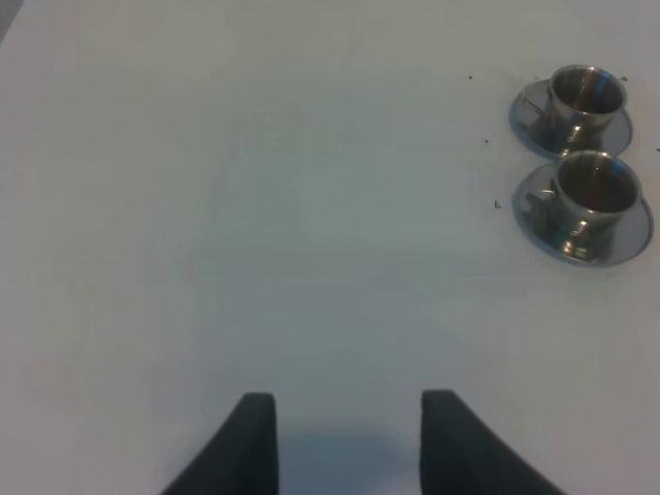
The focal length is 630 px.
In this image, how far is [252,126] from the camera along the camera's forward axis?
0.45 metres

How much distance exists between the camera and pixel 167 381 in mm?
347

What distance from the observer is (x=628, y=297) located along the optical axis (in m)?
0.39

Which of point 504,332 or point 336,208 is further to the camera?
point 336,208

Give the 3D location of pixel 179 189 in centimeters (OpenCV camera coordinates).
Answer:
(-9.9, -3.7, 41.9)

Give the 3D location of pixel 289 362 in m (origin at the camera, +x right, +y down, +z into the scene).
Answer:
(-0.022, 0.067, 0.355)

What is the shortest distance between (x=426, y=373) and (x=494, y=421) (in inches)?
1.71

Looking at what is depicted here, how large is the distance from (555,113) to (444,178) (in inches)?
3.60

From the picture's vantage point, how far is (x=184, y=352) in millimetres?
356

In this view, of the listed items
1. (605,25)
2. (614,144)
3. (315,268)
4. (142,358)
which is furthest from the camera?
(605,25)

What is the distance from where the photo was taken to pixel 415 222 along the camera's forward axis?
412 millimetres

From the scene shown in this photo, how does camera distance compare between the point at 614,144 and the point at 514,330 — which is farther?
the point at 614,144

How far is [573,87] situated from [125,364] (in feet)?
1.17

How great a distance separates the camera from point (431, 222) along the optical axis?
1.355 ft

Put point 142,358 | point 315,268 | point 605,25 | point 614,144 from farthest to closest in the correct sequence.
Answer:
point 605,25, point 614,144, point 315,268, point 142,358

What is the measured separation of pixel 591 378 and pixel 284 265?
190mm

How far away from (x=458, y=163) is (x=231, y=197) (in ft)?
0.53

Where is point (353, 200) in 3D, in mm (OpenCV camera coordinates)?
(16, -29, 420)

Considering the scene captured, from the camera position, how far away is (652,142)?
46.2 centimetres

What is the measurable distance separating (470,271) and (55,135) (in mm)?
299

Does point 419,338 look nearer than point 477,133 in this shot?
Yes

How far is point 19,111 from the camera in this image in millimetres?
453

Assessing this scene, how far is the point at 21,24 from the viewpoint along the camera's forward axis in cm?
50.6
